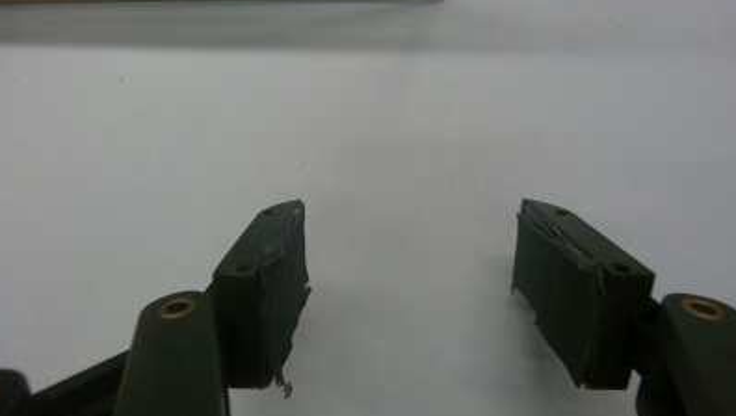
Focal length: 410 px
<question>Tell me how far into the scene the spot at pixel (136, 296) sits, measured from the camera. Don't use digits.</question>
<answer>Thirteen centimetres</answer>
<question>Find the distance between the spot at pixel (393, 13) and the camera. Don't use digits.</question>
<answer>Nineteen centimetres</answer>
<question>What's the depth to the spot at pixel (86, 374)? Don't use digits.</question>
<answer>Six centimetres</answer>
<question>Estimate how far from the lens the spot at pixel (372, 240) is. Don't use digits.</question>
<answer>Thirteen centimetres</answer>
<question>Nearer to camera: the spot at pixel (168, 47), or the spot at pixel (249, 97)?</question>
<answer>The spot at pixel (249, 97)</answer>
